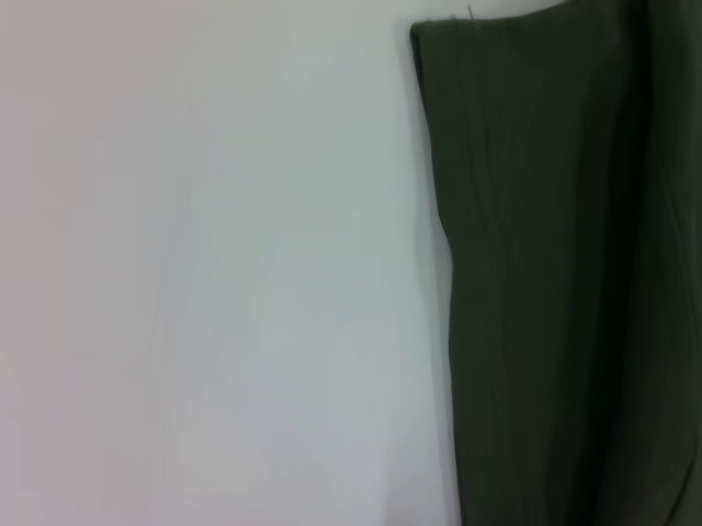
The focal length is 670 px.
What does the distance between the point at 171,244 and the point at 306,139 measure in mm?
50

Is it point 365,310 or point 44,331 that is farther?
point 365,310

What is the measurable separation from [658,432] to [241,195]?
142 millimetres

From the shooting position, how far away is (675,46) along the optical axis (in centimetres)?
22.2

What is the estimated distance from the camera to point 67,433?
0.163 metres

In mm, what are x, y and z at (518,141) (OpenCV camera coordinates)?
(56, -40, 215)

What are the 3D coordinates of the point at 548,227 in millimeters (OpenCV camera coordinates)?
(66, -13, 215)

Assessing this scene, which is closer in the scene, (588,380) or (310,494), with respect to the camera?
(310,494)

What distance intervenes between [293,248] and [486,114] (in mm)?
77

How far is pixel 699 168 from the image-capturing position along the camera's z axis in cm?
22.1

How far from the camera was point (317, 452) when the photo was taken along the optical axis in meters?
0.182

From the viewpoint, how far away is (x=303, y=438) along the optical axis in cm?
18.1

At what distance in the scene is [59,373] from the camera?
0.164 metres

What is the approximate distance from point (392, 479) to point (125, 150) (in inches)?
4.52

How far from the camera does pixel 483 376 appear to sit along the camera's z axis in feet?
0.663

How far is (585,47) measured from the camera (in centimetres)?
22.7

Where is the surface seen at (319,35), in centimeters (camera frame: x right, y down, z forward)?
(-0.7, -6.9, 20.0)

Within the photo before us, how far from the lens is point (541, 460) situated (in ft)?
0.679

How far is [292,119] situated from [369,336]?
0.066 m

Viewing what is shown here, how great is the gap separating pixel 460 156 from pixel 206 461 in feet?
0.381
